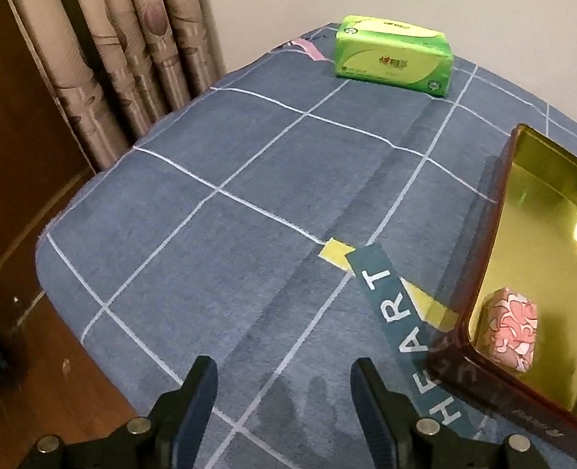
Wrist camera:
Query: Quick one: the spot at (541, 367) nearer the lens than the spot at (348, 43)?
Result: Yes
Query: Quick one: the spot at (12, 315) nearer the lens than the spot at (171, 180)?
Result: No
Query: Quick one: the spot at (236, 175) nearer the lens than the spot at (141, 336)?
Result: No
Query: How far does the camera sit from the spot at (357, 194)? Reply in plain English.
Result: Close to 23.9 centimetres.
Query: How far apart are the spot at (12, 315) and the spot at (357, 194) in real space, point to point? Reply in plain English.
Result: About 104.9 centimetres apart.
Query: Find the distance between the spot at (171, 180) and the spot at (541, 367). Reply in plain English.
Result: 32.5 centimetres
